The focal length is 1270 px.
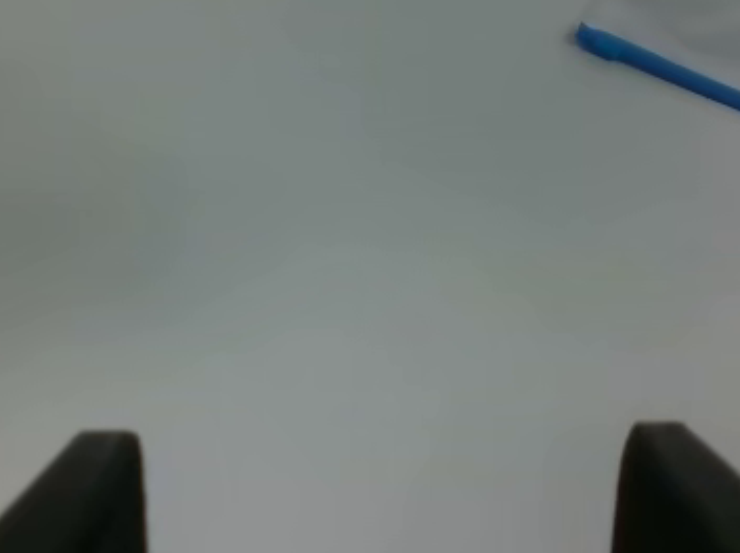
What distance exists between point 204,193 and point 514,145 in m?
0.109

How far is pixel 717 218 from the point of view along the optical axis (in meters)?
0.433

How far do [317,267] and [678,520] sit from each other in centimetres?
29.8

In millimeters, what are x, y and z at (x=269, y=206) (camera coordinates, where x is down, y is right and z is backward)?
(-23, -32, -408)

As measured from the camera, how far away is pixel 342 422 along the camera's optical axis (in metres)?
0.372

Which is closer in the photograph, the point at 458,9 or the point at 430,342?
the point at 430,342

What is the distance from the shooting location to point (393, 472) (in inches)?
14.43

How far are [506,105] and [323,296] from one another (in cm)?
10.6

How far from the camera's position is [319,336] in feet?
1.266

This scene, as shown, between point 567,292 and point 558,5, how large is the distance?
13.0 centimetres

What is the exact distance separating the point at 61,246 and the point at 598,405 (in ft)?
0.559

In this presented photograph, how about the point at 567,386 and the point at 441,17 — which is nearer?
the point at 567,386

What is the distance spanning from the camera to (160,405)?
0.367 metres

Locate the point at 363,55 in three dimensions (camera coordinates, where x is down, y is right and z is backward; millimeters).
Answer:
(-79, -2, -450)

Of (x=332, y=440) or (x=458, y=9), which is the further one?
(x=458, y=9)

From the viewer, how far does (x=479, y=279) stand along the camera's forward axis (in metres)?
0.405

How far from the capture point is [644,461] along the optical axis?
11.4cm

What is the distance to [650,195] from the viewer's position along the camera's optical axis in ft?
1.426

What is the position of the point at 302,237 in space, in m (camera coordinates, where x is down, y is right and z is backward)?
(-0.012, -0.021, -0.404)

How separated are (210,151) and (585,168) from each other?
0.422ft

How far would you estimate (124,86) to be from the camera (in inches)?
16.77
